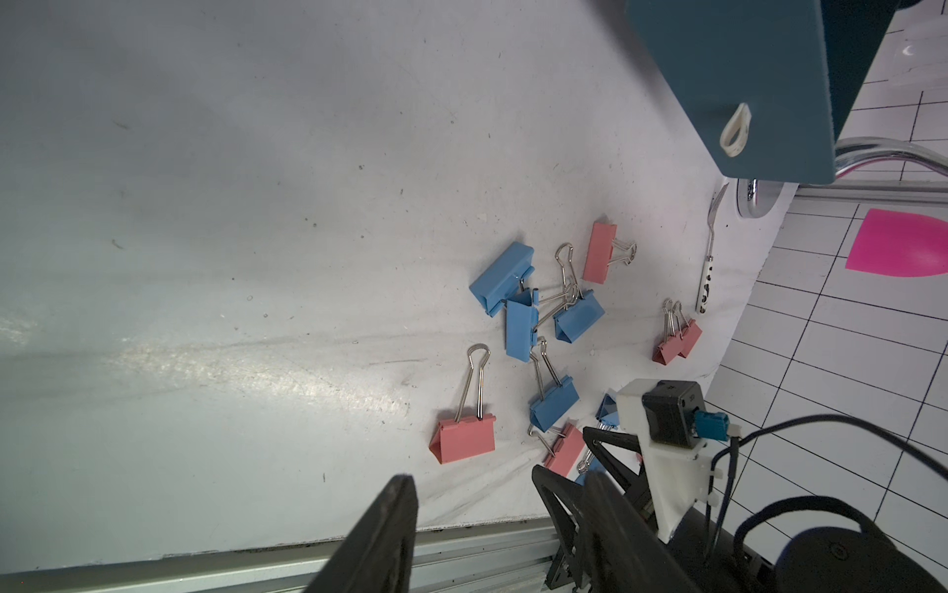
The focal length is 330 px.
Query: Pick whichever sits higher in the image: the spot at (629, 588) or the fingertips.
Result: The fingertips.
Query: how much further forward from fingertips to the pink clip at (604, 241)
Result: Roughly 0.229 metres.
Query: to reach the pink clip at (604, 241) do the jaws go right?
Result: Yes.
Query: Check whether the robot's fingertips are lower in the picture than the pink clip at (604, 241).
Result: Yes.
